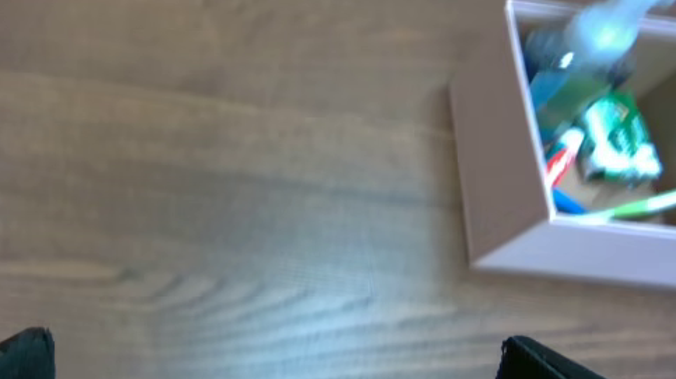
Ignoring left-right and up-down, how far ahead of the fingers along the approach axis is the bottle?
10.1 inches

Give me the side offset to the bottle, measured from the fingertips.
right: 8.3 inches

